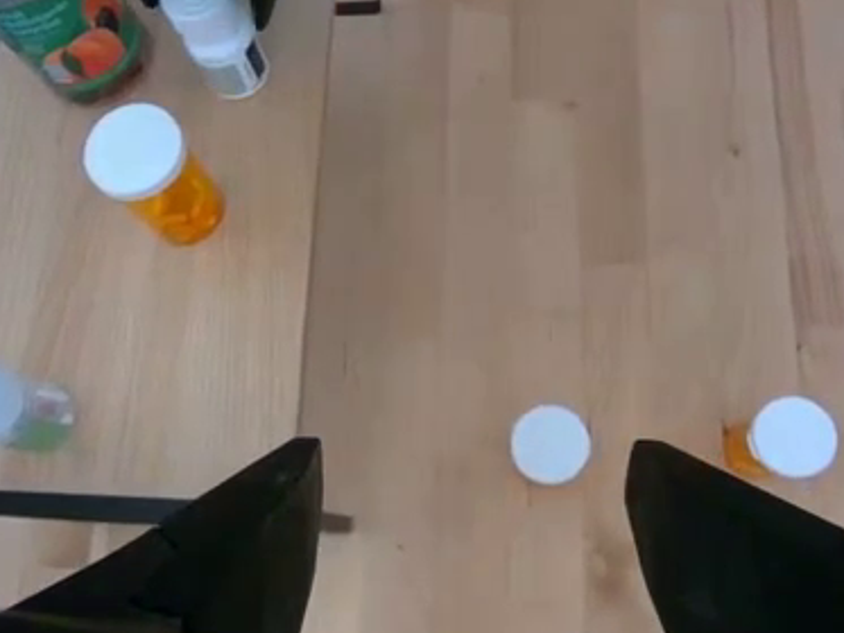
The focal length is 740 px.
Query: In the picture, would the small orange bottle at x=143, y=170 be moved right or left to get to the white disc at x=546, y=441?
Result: right
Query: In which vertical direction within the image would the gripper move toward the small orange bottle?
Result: up
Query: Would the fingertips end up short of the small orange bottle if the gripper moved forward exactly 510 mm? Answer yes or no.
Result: No.
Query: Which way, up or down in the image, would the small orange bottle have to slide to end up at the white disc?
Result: down
